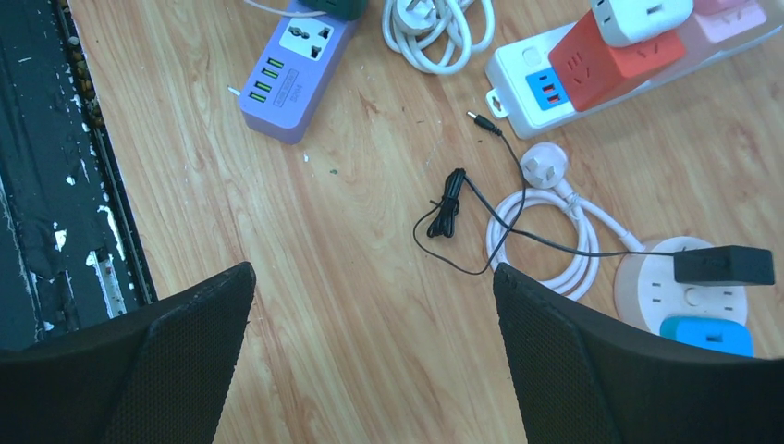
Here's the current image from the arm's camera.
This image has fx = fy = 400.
If the photo were rotated a quarter turn clockwise, would the round white socket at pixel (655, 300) end up nearer the top or bottom?
Options: bottom | top
Answer: bottom
If this photo were rotated 180 degrees, would the round white socket end up left of centre?
Options: no | yes
Answer: yes
Looking through the wrist camera, on which side of the gripper would you find the white plug at pixel (632, 20): left or right?
Options: right | left
Answer: right
